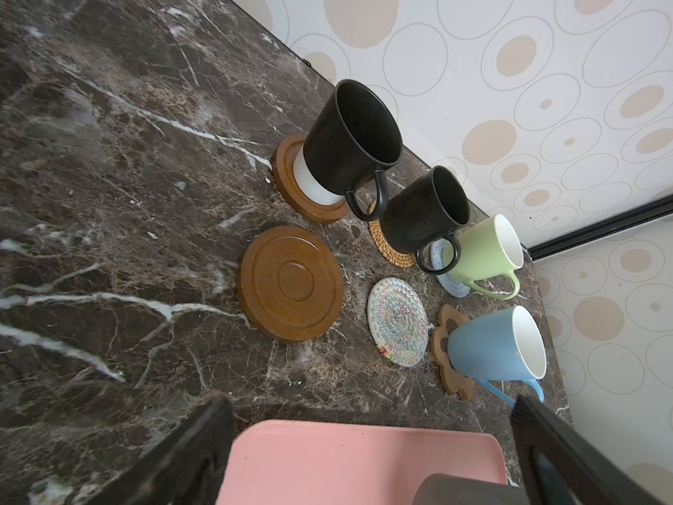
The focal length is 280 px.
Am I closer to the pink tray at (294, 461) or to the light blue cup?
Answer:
The pink tray
